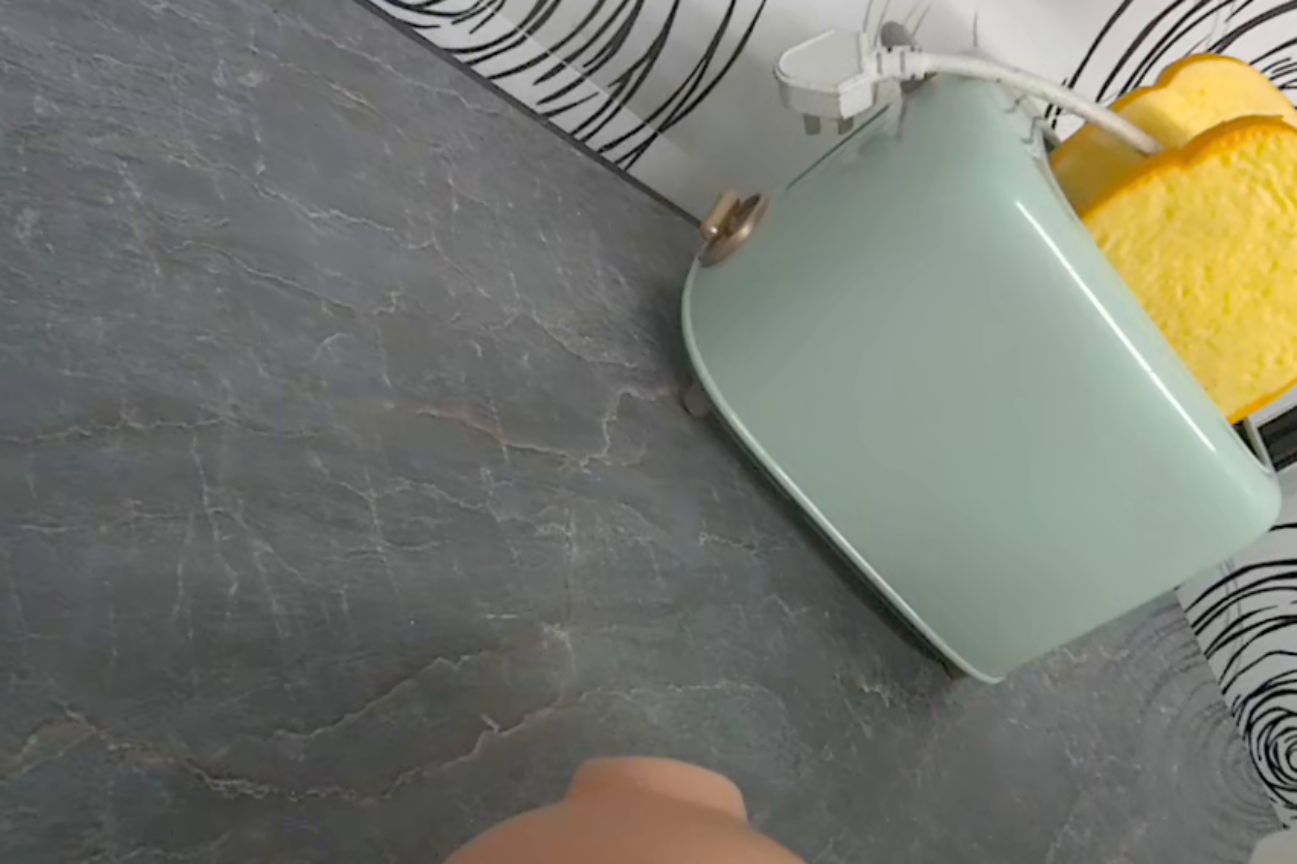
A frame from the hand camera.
Question: For someone facing the lens head-on, which arm, left or right, would have to reach across their body to touch the mint-green toaster?
1. left 2. right
Answer: 2.

Question: Hit the mint-green toaster sideways toward the farthest side edge of the frame. Which way is that, right or left?
1. left 2. right
Answer: 1.

